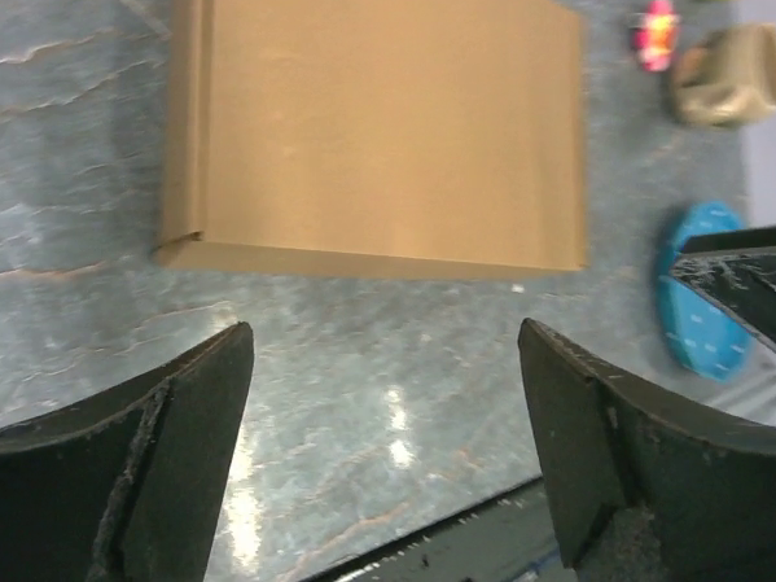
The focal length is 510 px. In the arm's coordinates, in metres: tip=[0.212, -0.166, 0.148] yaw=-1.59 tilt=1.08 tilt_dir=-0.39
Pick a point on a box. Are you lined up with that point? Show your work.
Box: pixel (376, 114)
Going straight down, the gripper lands at: (234, 327)
Offset right in the image ≈ 0.049 m
Offset up in the image ≈ 0.106 m
Image right, in the arm's axes = (cos(yaw), sin(yaw)) = (cos(-1.59), sin(-1.59)) = (-0.019, -1.000)
Image up, in the arm's axes = (-sin(yaw), cos(yaw)) = (1.000, -0.019)
Move = offset right · image right + offset up · image up = 0.049 · (-0.019, -1.000) + 0.106 · (1.000, -0.019) = (0.105, -0.051) m
New position = tip + move = (0.212, -0.166) + (0.105, -0.051) = (0.317, -0.217) m
Length of the move = √(0.105² + (-0.051)²) = 0.117 m
Lined up (within 0.02 m)? 0.117 ≥ 0.02, so no
